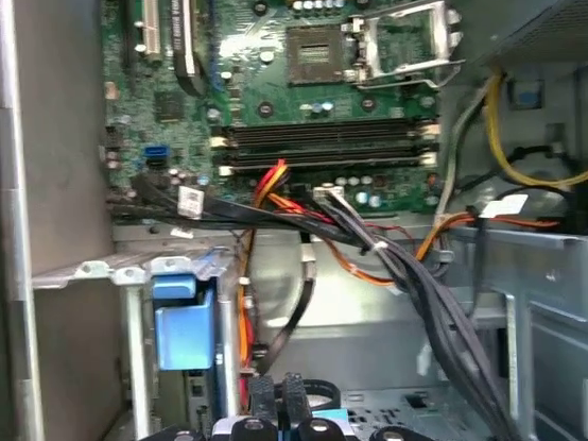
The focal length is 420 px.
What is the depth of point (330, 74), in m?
0.307
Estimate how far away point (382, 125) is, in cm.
30.1
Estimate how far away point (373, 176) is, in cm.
30.5
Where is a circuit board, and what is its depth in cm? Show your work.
Location: (272, 48)
Edge pixels: (105, 88), (432, 88)
Size in the image = 432 - 105 = 327 px
True size ≈ 24.0 cm
Depth = focal length * true size / size in the image = 420 * 24.0 / 327 = 30.8 cm
